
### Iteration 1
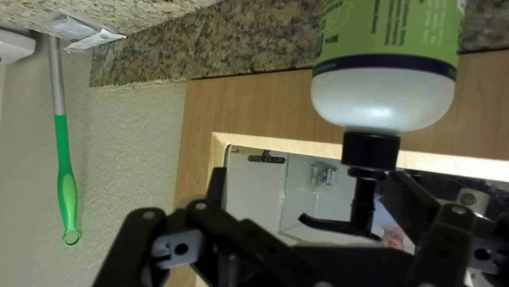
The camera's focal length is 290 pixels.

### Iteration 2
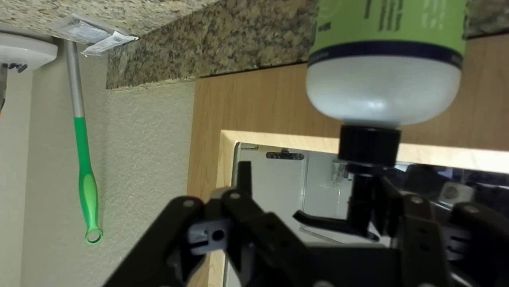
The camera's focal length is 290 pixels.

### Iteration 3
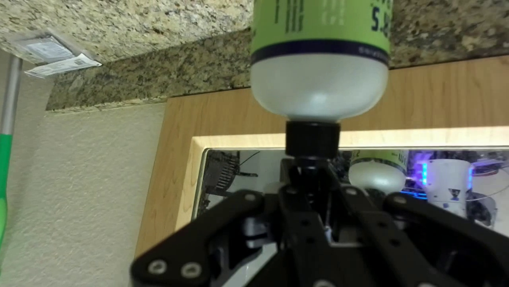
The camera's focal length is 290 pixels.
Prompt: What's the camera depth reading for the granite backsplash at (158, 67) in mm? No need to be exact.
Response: 404mm

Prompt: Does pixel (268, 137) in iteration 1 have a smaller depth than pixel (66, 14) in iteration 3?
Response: yes

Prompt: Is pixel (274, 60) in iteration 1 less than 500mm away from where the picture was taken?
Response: yes

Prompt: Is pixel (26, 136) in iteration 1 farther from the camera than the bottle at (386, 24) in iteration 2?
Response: yes

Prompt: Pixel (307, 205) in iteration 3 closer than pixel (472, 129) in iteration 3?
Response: yes

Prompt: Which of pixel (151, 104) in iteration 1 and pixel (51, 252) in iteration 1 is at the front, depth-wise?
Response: pixel (151, 104) in iteration 1

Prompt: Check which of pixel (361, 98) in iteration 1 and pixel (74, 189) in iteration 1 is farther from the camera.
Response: pixel (74, 189) in iteration 1

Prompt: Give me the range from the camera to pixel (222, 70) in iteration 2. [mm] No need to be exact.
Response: 292mm

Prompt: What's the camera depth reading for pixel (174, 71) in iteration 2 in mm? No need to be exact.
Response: 363mm

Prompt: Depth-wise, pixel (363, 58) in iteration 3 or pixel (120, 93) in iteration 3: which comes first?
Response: pixel (363, 58) in iteration 3

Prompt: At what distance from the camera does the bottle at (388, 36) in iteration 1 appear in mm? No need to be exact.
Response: 122mm

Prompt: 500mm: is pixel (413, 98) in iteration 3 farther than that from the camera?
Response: no

